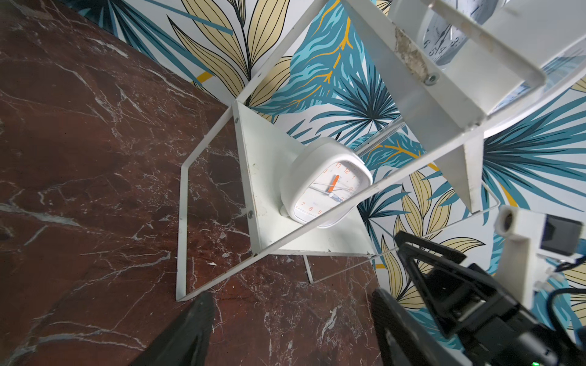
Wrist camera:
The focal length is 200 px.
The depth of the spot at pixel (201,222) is 13.2 inches.
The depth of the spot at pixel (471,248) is 24.8 inches.
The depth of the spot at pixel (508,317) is 6.9 inches.
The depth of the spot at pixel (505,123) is 4.3 inches.
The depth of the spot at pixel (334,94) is 27.2 inches.
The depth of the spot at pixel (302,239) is 9.3 inches.
